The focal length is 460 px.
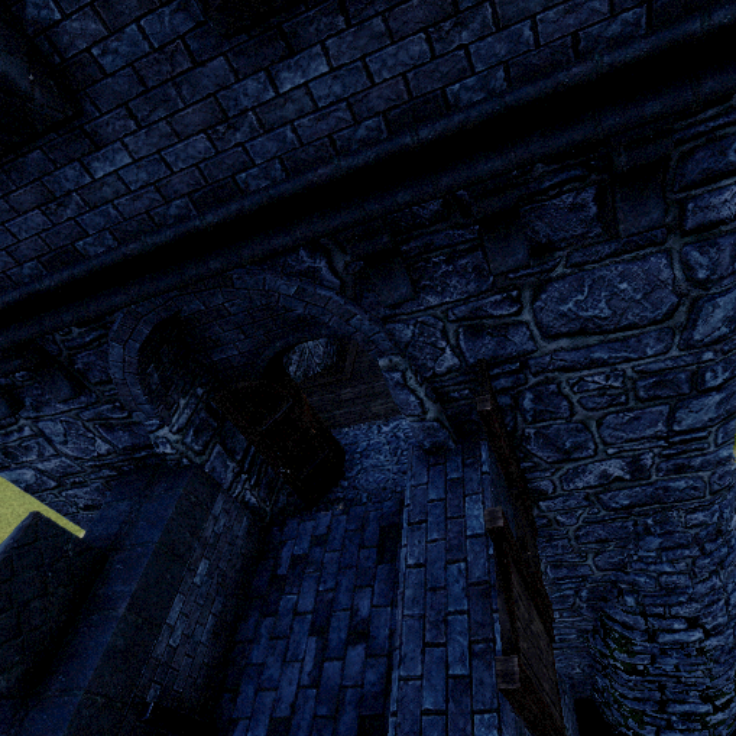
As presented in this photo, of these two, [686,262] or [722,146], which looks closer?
[722,146]

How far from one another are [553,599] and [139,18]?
9.26 meters

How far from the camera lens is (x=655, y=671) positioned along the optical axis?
8.21 m

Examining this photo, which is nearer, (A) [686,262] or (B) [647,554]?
(A) [686,262]

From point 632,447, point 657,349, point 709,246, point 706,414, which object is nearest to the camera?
point 709,246

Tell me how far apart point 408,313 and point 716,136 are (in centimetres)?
265

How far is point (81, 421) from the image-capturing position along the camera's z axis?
6.04 m

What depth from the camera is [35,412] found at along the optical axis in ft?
19.8

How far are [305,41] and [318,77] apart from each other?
0.18 m

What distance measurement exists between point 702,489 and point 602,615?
3972 millimetres

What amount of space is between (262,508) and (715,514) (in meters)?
6.33

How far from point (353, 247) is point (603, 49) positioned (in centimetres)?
198

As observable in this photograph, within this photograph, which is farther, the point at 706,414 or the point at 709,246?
the point at 706,414

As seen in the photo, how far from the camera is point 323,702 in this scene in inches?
194

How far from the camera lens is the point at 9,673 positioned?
4.38 meters

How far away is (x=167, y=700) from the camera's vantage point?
4.96 metres

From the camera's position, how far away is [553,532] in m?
6.55

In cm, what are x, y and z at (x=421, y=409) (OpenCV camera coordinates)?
(59, 45, 490)

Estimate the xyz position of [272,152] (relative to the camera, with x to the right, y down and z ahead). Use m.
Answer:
(-0.60, -1.40, 3.08)

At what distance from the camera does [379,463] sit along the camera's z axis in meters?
7.70

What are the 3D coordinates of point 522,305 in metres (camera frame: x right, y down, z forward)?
(1.43, -0.57, 4.12)

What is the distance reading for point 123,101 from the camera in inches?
119

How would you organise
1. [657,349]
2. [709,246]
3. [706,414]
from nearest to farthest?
[709,246], [657,349], [706,414]
